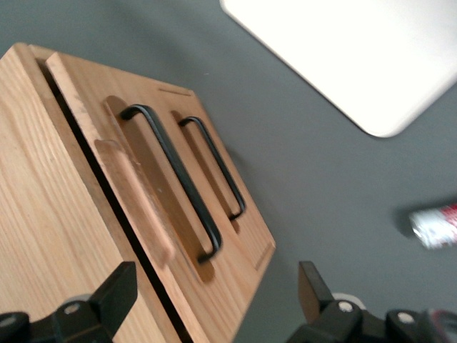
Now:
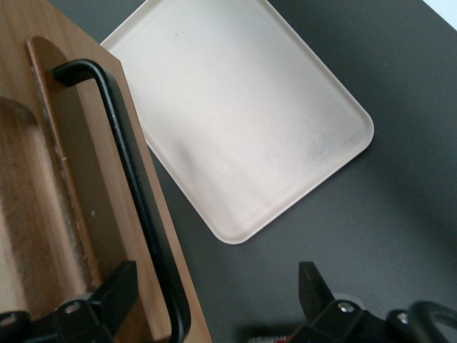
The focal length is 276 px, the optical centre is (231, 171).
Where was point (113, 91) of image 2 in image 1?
moved
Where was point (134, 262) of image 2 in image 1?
on the gripper
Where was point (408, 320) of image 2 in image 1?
on the gripper
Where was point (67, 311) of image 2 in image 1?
on the gripper
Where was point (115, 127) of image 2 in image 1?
moved
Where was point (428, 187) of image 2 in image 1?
out of view
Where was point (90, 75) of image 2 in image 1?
moved
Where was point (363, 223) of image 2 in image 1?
out of view
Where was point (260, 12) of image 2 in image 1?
out of view
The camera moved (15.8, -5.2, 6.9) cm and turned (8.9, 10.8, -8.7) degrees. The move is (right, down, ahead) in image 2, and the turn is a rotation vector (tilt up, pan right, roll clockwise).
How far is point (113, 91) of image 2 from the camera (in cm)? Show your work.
Match in image 1: it moved, so can't triangulate
Depth by eye ≈ 16.7 cm
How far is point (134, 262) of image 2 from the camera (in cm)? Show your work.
Match in image 1: it moves with the camera, so can't triangulate
Depth by eye ≈ 13.8 cm
